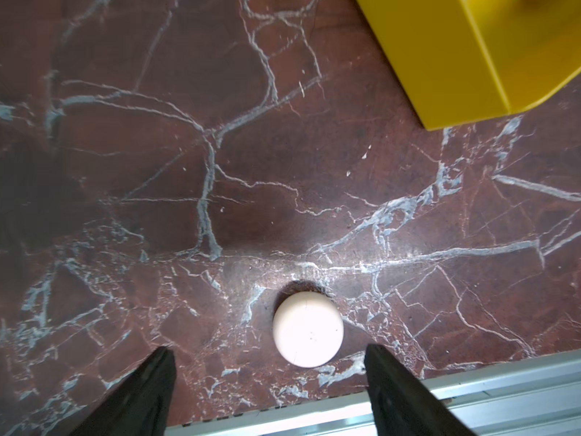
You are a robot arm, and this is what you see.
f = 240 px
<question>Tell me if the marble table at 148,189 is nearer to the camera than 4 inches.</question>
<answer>nope</answer>
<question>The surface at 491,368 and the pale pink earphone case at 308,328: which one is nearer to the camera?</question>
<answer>the pale pink earphone case at 308,328</answer>
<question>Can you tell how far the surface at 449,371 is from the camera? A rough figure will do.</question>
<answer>21 centimetres</answer>
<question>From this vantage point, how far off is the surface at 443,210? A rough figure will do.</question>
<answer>18 centimetres</answer>
